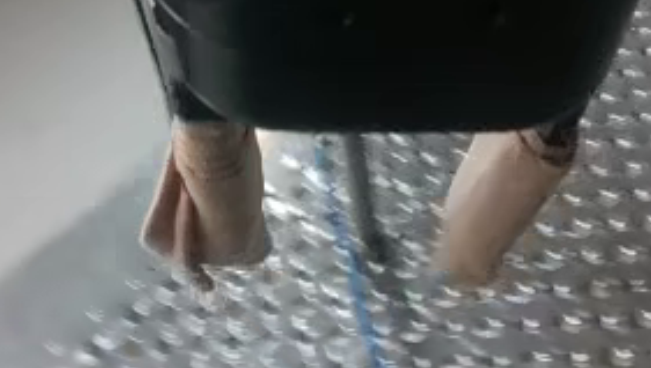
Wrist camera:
1. Estimate how far from the lens the surface at x=8, y=21 is.
(A) 1930 millimetres (B) 904 millimetres (C) 198 millimetres (D) 423 millimetres
(D) 423 millimetres
2. Range to the surface at x=422, y=343?
(A) 538 millimetres (B) 268 millimetres (C) 134 millimetres (D) 1079 millimetres
(B) 268 millimetres
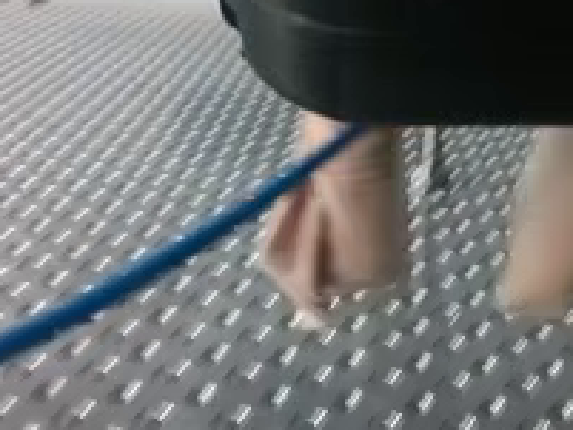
3. Estimate how far from the lens the surface at x=528, y=414 is.
(A) 109 millimetres (B) 1045 millimetres (C) 231 millimetres (D) 491 millimetres
(C) 231 millimetres
4. Range to the surface at x=292, y=129?
(A) 3432 millimetres (B) 1750 millimetres (C) 893 millimetres (D) 455 millimetres
(D) 455 millimetres
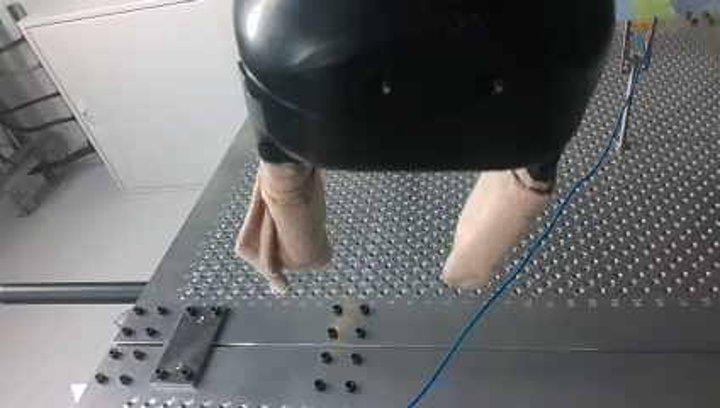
5. Estimate how far from the lens the surface at x=106, y=203 is.
(A) 1019 millimetres (B) 2084 millimetres (C) 4265 millimetres (D) 498 millimetres
(B) 2084 millimetres
6. Range to the surface at x=48, y=203?
(A) 1479 millimetres (B) 3169 millimetres (C) 2165 millimetres (D) 1010 millimetres
(C) 2165 millimetres
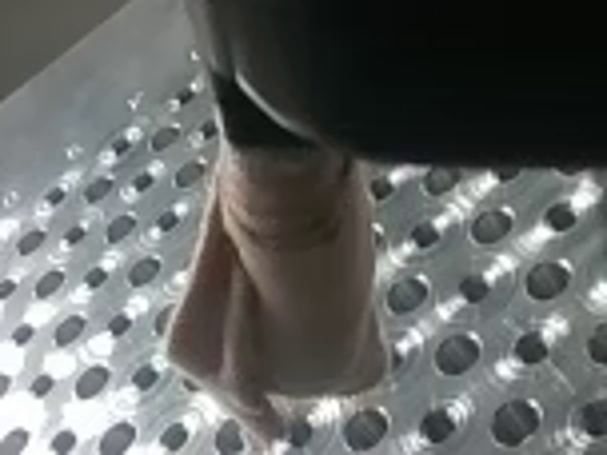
7. Estimate how far from the lens the surface at x=113, y=53 is.
(A) 343 millimetres (B) 185 millimetres (C) 635 millimetres
(A) 343 millimetres
8. Range to the surface at x=185, y=197?
(A) 278 millimetres (B) 406 millimetres
(A) 278 millimetres
